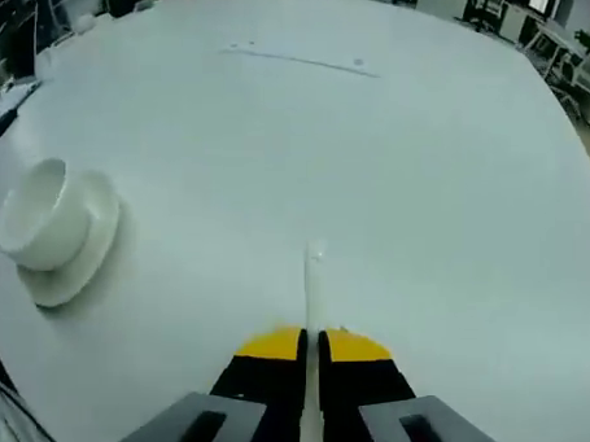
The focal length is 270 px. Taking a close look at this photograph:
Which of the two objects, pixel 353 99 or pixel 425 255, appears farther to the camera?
pixel 353 99

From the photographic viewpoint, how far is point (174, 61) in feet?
1.31

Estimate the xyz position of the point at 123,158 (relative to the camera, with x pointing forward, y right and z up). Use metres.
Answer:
(0.268, -0.200, 0.068)

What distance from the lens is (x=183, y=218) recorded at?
225 millimetres

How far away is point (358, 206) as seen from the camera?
0.23m

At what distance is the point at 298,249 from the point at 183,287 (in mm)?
94

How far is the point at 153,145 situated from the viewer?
0.905ft

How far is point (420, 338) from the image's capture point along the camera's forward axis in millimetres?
168

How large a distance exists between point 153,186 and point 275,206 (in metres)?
0.13

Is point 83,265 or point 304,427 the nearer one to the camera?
point 304,427

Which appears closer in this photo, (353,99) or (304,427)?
(304,427)

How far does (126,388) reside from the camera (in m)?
0.15

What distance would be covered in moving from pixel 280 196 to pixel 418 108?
225 millimetres

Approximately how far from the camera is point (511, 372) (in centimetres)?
14.2

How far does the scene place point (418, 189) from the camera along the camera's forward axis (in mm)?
238

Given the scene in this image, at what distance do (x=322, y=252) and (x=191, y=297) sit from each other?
0.346ft

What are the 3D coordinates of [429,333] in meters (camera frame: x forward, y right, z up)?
(0.170, 0.096, -0.084)
